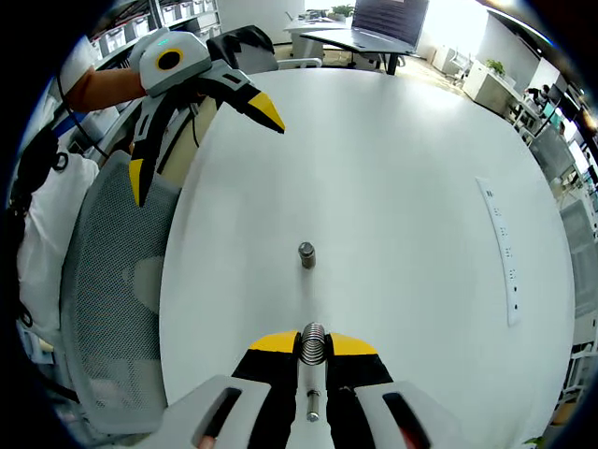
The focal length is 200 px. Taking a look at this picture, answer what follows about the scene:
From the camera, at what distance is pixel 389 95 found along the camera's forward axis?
14.65 inches

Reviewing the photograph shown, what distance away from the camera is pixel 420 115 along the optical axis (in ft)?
1.131

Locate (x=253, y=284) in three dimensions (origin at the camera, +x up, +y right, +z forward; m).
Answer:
(-0.056, -0.066, 0.226)

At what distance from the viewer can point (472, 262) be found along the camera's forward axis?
0.223 metres

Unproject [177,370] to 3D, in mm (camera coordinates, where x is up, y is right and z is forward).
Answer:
(-184, -182, 182)

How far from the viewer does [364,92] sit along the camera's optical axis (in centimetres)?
37.5

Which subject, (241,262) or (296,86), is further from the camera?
(296,86)

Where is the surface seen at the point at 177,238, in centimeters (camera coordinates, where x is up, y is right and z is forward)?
(0.0, -19.8, 25.1)

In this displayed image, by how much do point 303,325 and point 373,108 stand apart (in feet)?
1.406

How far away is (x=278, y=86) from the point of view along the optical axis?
393 mm

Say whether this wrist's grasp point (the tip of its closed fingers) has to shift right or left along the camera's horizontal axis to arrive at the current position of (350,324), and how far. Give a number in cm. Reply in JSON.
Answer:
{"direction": "right", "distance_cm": 4.4}

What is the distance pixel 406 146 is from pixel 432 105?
0.260m

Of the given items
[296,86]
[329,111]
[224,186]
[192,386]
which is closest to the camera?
[192,386]

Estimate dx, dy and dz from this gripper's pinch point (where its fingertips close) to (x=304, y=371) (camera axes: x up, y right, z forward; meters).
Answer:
(-0.090, -0.010, 0.063)

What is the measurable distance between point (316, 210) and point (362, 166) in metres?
0.105

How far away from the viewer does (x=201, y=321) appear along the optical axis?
210 mm

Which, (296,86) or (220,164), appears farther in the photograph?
(296,86)

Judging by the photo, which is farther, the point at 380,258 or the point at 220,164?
the point at 220,164

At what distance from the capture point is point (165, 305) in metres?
0.216

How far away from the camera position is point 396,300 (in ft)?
0.700

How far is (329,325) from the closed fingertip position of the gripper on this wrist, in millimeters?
92

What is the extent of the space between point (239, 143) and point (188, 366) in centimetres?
36.8

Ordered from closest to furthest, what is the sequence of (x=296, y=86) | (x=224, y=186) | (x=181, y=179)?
1. (x=224, y=186)
2. (x=296, y=86)
3. (x=181, y=179)

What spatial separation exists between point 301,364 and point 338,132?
359 millimetres

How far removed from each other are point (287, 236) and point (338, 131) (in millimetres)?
216

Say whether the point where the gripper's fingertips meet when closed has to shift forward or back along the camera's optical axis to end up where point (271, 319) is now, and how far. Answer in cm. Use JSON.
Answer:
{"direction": "forward", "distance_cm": 8.6}

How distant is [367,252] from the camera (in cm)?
23.6
